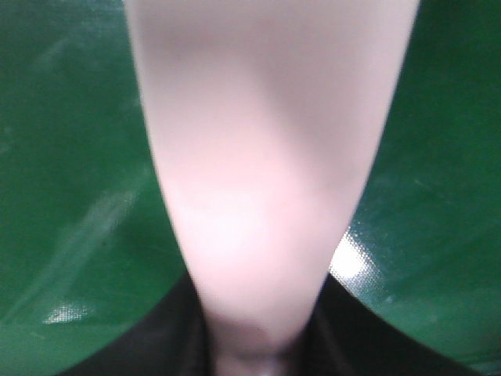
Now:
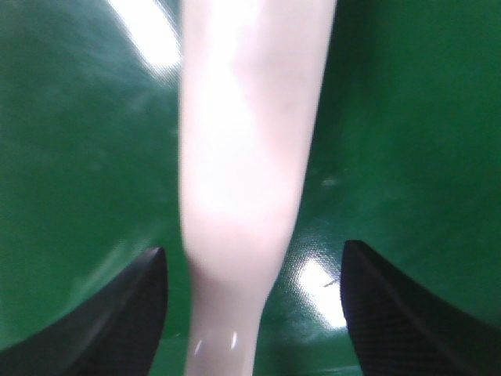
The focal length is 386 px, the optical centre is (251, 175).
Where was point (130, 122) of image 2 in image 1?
[51, 78]
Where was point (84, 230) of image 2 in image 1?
[11, 224]
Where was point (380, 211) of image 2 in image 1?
[414, 200]
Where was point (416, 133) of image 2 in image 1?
[480, 95]
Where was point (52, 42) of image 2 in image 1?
out of view
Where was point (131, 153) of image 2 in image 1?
[60, 123]
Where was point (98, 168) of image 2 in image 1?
[15, 143]
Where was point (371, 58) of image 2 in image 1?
out of view
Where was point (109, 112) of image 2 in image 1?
[17, 62]
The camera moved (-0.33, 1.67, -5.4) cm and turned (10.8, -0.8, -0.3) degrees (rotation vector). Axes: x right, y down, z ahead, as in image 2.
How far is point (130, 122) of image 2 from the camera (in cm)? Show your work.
Same point in image 1: (51, 78)
Lens distortion: small
Corrected for the turn = (51, 78) rotated by (-10.8, 0.8, 0.3) degrees = (64, 152)
Parallax in x = 64 - 130 = -66 px
Pixels from centre = 64 - 251 = -187 px
Depth = (focal length * move right - pixels from centre * move ahead) / parallax = (386 * (-0.33) - (-187) * (-5.4)) / (-66) = (-127.38 - 1009.8) / (-66) = -1137.18 / (-66) = 17.2 cm
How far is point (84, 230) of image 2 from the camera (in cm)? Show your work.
Same point in image 1: (11, 224)
Lens distortion: small
Corrected for the turn = (11, 224) rotated by (-10.8, 0.8, 0.3) degrees = (8, 299)
Parallax in x = 8 - 84 = -76 px
Pixels from centre = 8 - 251 = -243 px
Depth = (focal length * move right - pixels from centre * move ahead) / parallax = (386 * (-0.33) - (-243) * (-5.4)) / (-76) = (-127.38 - 1312.2) / (-76) = -1439.58 / (-76) = 18.9 cm
